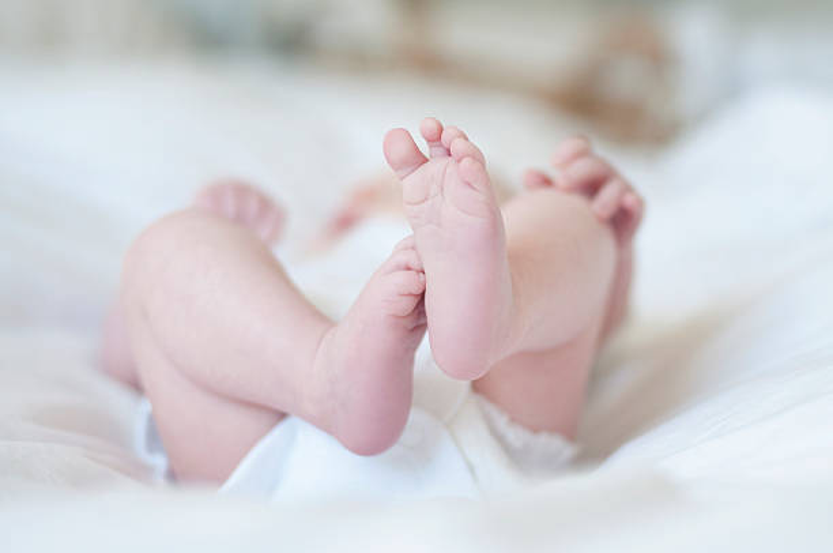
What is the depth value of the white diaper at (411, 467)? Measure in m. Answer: 0.488 m.
